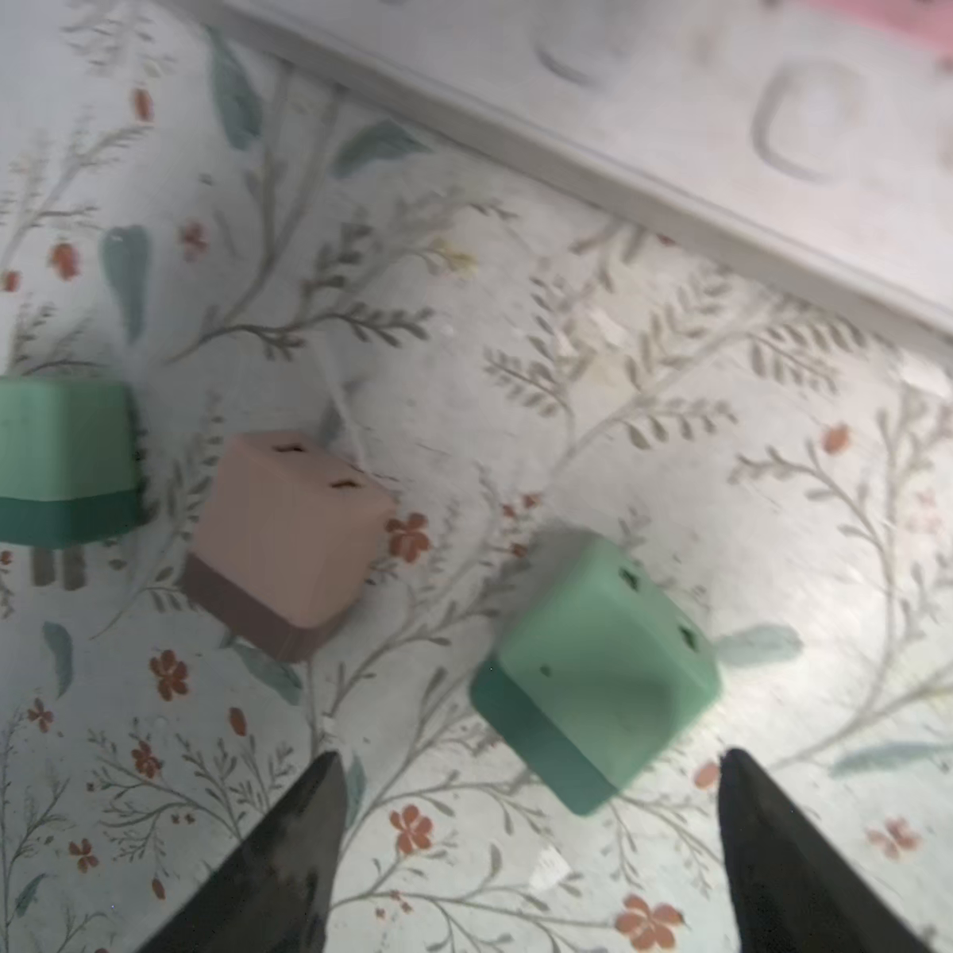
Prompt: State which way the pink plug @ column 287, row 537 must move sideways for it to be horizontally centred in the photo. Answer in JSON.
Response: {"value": "right"}

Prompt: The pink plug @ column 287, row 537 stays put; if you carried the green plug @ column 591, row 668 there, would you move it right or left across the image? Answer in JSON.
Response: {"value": "left"}

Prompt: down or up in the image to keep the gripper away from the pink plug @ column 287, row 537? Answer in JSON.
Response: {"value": "down"}

